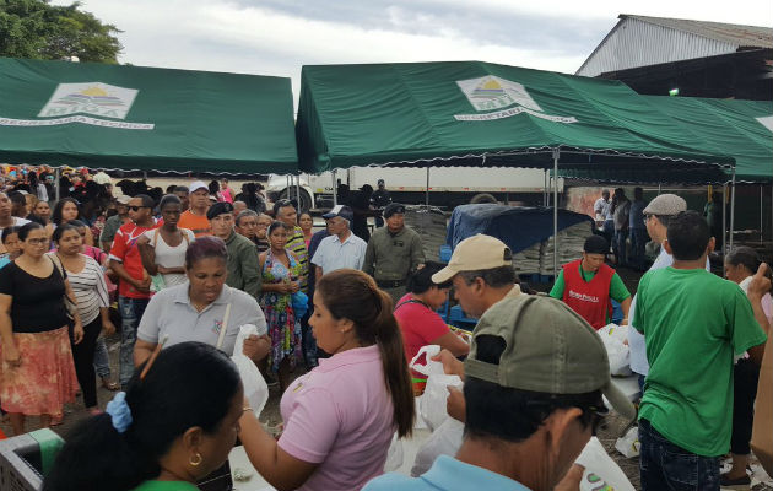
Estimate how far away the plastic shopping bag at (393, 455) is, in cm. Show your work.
Edges: (397, 433), (387, 471)
True span: about 16.6 cm
Span in pixels = sqrt((397 - 387)^2 + (471 - 433)^2) = 39 px
Focal length: about 600 px
Depth = focal length * true span / span in pixels = 600 * 16.6 / 39 = 255.4 cm
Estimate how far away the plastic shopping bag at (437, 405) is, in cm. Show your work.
Edges: (451, 375), (427, 429)
True span: about 27.0 cm
Span in pixels = sqrt((451 - 427)^2 + (429 - 375)^2) = 59 px
Depth = focal length * true span / span in pixels = 600 * 27.0 / 59 = 274.6 cm
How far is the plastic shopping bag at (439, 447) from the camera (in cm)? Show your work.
Edges: (461, 422), (414, 477)
True span: about 27.1 cm
Span in pixels = sqrt((461 - 414)^2 + (477 - 422)^2) = 72 px
Depth = focal length * true span / span in pixels = 600 * 27.1 / 72 = 225.8 cm
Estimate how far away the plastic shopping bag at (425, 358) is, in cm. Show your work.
Edges: (409, 363), (442, 363)
True span: about 16.1 cm
Span in pixels = 442 - 409 = 33 px
Depth = focal length * true span / span in pixels = 600 * 16.1 / 33 = 292.7 cm
